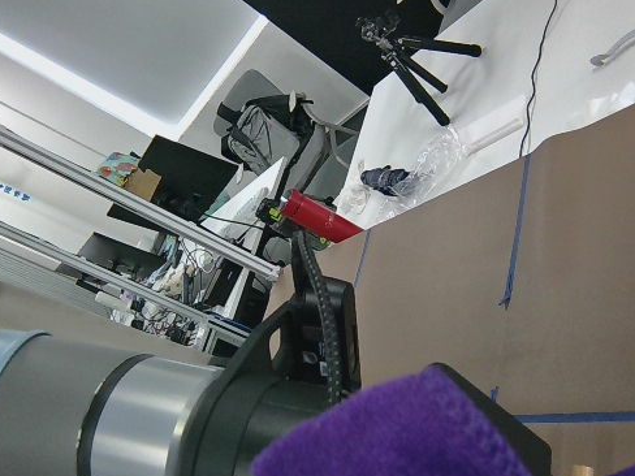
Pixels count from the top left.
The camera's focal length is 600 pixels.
Where along the depth axis is the spot at pixel 16,386, counting from the camera?
a: 20.9 cm
b: 10.3 cm
c: 14.7 cm
d: 29.7 cm
d
which is nearer, the spot at pixel 275,389 or the spot at pixel 496,14
a: the spot at pixel 275,389
b: the spot at pixel 496,14
a
Depth reading at the spot at pixel 634,69?
a: 371.5 cm
b: 186.8 cm
c: 93.9 cm
d: 47.2 cm
c
Estimate how far from the lens the spot at pixel 69,425 is.
a: 28.2 cm
b: 5.9 cm
c: 9.9 cm
d: 16.7 cm
a
In this photo, does the spot at pixel 180,457 lie less than 53 cm from the point the shot was taken from?
a: No
b: Yes
b
What's the depth to the spot at pixel 594,311?
a: 313.5 cm
b: 66.4 cm
c: 144.2 cm
d: 30.5 cm
b
